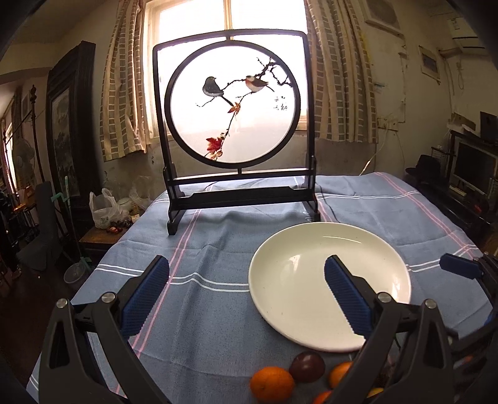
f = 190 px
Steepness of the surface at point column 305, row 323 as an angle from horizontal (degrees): 6
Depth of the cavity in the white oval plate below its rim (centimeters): 3.0
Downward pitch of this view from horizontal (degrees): 27
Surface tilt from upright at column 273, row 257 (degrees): 53
